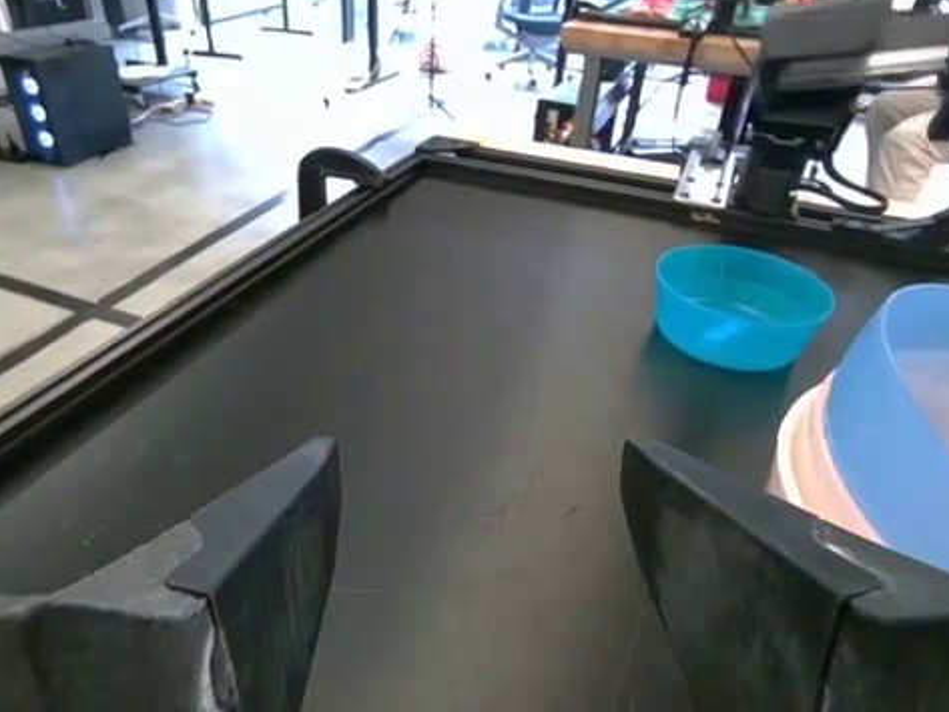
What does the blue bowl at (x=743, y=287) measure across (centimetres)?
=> About 11.1 centimetres
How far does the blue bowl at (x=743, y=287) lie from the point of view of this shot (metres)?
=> About 0.486 metres
